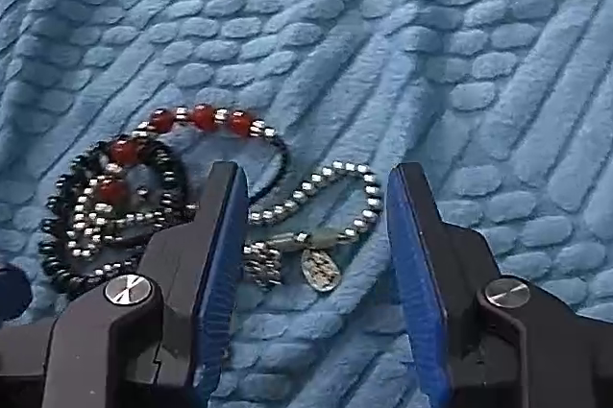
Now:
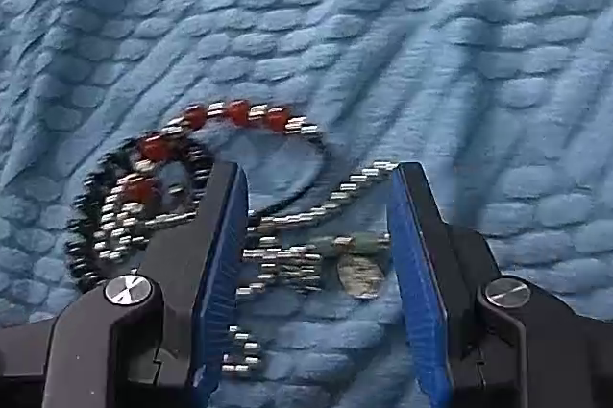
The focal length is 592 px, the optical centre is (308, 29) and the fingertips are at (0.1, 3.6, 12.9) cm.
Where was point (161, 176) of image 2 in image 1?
[129, 178]
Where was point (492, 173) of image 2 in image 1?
[442, 172]
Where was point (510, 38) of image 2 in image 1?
[460, 45]
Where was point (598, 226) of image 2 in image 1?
[543, 221]
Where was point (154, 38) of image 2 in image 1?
[120, 45]
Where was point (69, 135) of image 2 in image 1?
[40, 139]
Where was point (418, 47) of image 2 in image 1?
[372, 54]
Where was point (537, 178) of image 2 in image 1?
[485, 176]
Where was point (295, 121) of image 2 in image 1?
[257, 124]
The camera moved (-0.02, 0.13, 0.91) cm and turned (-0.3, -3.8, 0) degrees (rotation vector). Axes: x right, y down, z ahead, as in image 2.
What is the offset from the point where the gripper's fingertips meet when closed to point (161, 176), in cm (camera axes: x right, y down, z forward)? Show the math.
In image 1: (129, 178)
Lens distortion: too large to triangulate
Depth: about 16.3 cm
Right of the camera: about -4.2 cm
Down from the camera: about 4.2 cm
From the fingertips = (right, down, depth) - fingertips = (-4.2, 4.2, 16.3) - (0.1, 3.6, 12.9) = (-4.3, 0.6, 3.4) cm
Between the fingers? no
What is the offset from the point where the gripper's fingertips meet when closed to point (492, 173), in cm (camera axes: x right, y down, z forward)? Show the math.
In image 1: (442, 172)
Lens distortion: too large to triangulate
Depth: about 13.9 cm
Right of the camera: about 4.6 cm
Down from the camera: about 3.6 cm
From the fingertips = (right, down, depth) - fingertips = (4.6, 3.6, 13.9) - (0.1, 3.6, 12.9) = (4.5, 0.0, 1.0) cm
Between the fingers? maybe
